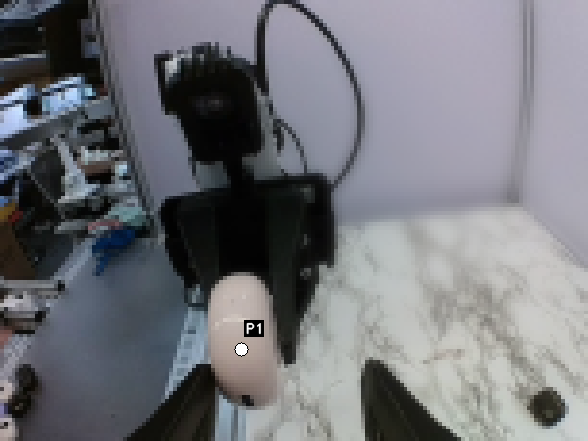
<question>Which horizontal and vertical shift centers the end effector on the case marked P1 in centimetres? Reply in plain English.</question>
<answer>I'd say 1.4 cm to the left and 1.8 cm up.</answer>
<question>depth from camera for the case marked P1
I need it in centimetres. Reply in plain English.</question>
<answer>The case marked P1 sits about 8.4 cm away.</answer>
